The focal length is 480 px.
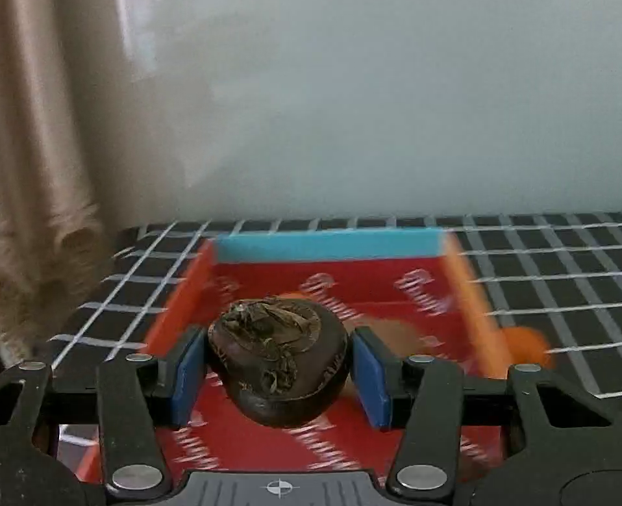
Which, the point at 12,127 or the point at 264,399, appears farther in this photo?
the point at 12,127

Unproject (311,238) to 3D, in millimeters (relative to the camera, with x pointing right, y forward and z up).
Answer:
(1, 341, 10)

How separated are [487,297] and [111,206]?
17.98 inches

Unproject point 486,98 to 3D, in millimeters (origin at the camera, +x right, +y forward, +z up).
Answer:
(184, 463, 157)

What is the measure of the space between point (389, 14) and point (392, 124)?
115mm

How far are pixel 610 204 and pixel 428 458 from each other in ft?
1.765

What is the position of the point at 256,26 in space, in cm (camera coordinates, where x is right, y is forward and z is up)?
(-5.5, 46.6, 23.6)

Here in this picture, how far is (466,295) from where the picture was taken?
0.267 meters

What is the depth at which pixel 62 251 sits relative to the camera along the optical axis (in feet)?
1.745

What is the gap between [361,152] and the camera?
1.666 ft

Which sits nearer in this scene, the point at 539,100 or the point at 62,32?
the point at 539,100

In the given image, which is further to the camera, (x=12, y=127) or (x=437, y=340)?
(x=12, y=127)

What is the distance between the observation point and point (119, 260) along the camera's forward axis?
454 mm

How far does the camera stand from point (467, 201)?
51.0cm

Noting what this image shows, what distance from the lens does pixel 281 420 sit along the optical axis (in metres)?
0.127

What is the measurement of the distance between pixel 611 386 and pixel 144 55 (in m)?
0.541

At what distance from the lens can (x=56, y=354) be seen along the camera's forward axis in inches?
12.46

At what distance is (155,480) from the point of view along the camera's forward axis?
0.062 meters

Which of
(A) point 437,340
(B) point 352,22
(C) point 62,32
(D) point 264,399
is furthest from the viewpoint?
(C) point 62,32

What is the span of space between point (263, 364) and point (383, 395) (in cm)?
3.8

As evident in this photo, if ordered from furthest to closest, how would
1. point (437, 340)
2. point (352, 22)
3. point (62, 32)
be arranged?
point (62, 32) → point (352, 22) → point (437, 340)

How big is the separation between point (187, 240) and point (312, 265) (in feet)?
0.619

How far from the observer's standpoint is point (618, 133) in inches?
17.70
